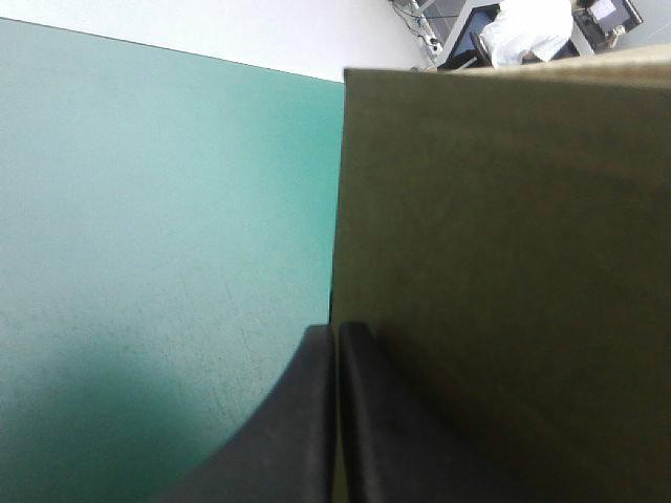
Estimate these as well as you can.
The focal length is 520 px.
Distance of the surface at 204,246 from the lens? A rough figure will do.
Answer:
0.50 m.
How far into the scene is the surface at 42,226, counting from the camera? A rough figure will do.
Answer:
0.40 m.
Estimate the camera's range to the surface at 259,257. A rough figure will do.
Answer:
0.55 m.
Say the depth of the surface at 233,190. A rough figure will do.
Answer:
0.57 m.
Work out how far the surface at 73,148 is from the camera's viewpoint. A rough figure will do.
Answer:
0.45 m.
